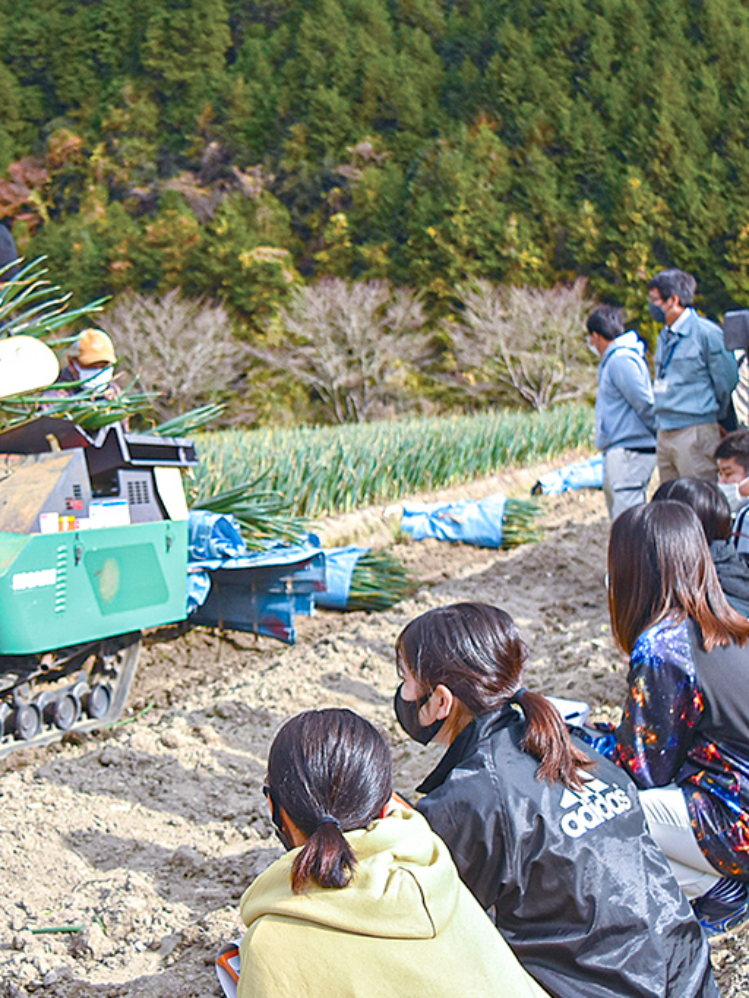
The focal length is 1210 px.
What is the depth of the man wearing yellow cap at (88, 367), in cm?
598.0
